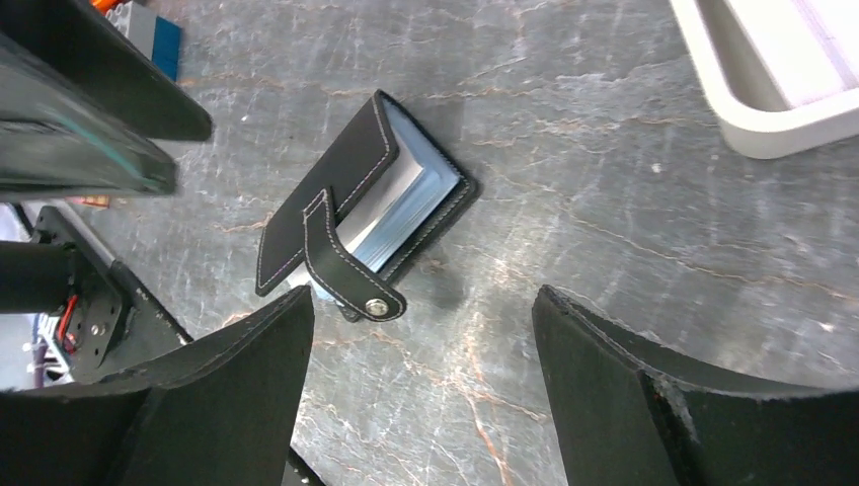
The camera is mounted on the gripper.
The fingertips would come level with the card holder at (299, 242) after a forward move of five centimetres.
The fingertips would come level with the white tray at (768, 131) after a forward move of one centimetre.
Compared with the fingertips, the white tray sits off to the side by nine centimetres to the right.
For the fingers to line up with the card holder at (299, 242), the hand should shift six centimetres to the left.
